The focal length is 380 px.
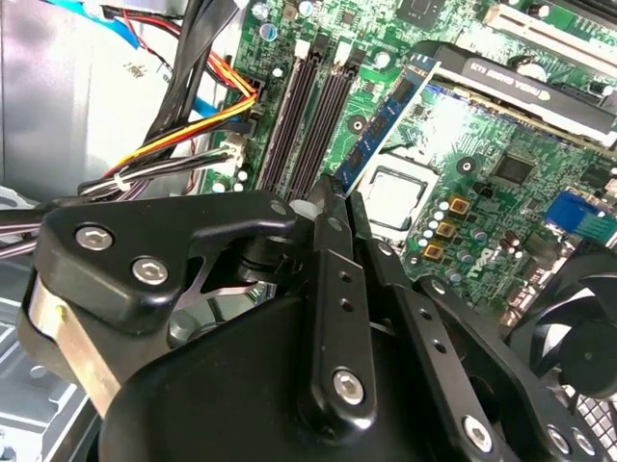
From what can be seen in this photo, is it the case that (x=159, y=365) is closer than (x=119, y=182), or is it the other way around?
(x=159, y=365)

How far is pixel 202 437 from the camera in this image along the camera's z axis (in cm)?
5.6

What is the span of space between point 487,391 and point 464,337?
0.015 meters

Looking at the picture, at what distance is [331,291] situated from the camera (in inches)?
3.54

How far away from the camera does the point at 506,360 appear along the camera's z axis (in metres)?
0.098

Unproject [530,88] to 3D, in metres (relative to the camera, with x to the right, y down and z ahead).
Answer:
(0.091, -0.057, 0.154)

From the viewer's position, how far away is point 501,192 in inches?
9.88

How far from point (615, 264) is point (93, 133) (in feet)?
1.043

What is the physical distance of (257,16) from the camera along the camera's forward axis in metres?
0.206

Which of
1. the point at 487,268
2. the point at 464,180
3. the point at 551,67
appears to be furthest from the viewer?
the point at 487,268

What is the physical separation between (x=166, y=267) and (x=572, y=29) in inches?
9.56

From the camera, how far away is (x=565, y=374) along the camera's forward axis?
194mm

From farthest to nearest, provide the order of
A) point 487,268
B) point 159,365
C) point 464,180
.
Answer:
1. point 487,268
2. point 464,180
3. point 159,365

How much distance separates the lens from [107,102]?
0.813 feet

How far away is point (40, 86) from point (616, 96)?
0.351 meters

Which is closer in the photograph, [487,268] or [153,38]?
[153,38]

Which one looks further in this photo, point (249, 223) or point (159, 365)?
point (249, 223)

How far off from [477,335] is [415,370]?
3.4 cm

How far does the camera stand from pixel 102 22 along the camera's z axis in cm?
17.5

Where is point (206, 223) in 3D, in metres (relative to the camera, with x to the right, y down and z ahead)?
(-0.025, -0.001, 0.096)

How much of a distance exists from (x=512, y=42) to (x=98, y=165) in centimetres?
27.3

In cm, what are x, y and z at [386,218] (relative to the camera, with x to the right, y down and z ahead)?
(5.2, -0.7, 25.4)

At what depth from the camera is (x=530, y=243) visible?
26.4 centimetres
